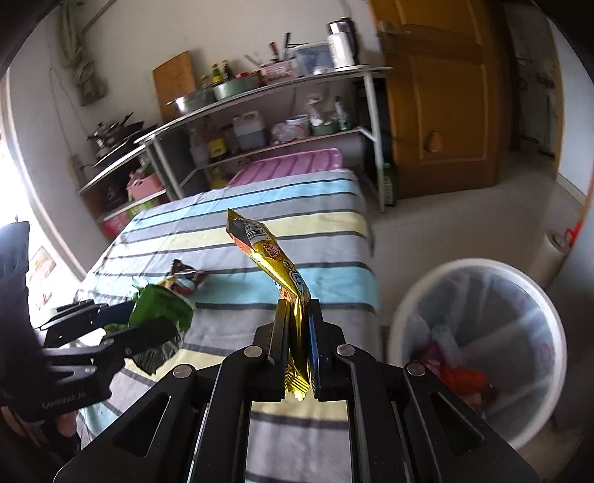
(1) Estimate the camera's range to the spot at pixel [219, 222]. Answer in cm. Reply in plain English.
Solution: Seen from the camera, the spot at pixel [219, 222] lies at a depth of 37.3 cm.
(2) Estimate, in the real 3D scene, the distance from the spot at pixel [352, 162] to the spot at pixel [224, 193]. Answer in cm. Reply in plain English.
Solution: A string stretched from the spot at pixel [352, 162] to the spot at pixel [224, 193] would measure 110.1 cm.
(3) Which of the two, the spot at pixel [385, 239] or the spot at pixel [157, 260], is further from the camera? Reply in plain English.
Solution: Of the spot at pixel [385, 239] and the spot at pixel [157, 260], the one with the larger depth is the spot at pixel [385, 239].
(4) Would you say the spot at pixel [352, 162] or the spot at pixel [314, 409] is farther from the camera? Reply in plain English.
Solution: Comparing how far the spot at pixel [352, 162] and the spot at pixel [314, 409] are from the camera, the farther is the spot at pixel [352, 162].
(5) If I'm looking through this camera, how far away is the spot at pixel [383, 277]? Answer in cm. Reply in plain English.
Solution: The depth of the spot at pixel [383, 277] is 83.6 cm.
